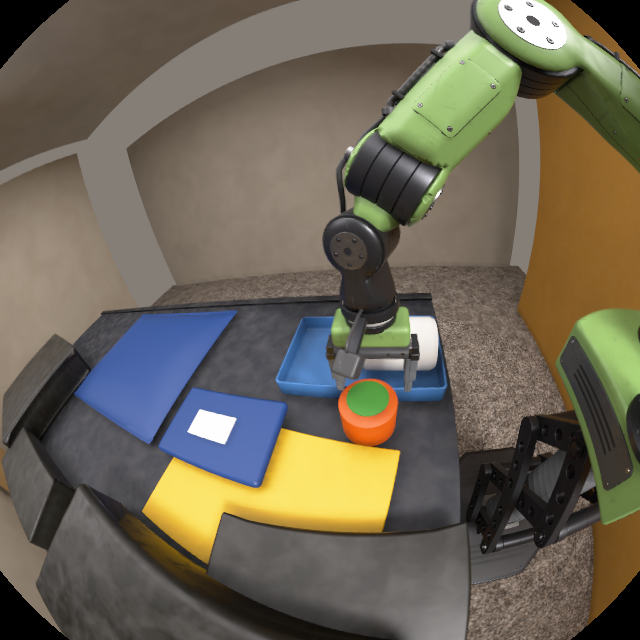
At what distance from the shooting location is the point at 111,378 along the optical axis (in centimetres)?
59.1

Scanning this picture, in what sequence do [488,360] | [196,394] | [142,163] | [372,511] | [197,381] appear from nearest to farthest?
[372,511]
[196,394]
[197,381]
[488,360]
[142,163]

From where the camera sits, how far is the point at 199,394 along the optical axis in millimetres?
496

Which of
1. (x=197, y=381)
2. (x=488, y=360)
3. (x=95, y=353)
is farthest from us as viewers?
(x=488, y=360)

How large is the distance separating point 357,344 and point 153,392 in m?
0.583

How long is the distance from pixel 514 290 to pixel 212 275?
3.544 meters

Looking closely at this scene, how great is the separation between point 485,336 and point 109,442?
2.030 m

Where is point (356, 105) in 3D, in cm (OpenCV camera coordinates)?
(31.9, -187.4, 154.5)

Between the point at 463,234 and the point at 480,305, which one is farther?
the point at 463,234

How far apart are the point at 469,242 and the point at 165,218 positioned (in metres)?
3.676

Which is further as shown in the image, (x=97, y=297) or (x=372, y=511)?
(x=97, y=297)

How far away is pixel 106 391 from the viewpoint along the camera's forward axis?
0.554 meters

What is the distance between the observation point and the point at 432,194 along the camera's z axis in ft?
0.496

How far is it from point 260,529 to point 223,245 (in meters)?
2.985

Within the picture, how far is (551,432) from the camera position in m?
0.269

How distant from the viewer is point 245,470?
342mm

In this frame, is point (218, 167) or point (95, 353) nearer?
point (95, 353)

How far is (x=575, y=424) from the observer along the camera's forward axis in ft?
0.682

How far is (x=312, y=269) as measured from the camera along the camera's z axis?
2719 mm

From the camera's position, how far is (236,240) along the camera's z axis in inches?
105.16

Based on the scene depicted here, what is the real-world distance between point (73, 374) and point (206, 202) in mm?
2436

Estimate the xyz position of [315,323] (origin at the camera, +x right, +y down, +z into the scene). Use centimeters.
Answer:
(-1.2, 0.9, 64.9)

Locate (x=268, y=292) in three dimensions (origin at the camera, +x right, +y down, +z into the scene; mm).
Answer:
(-539, -288, 2514)
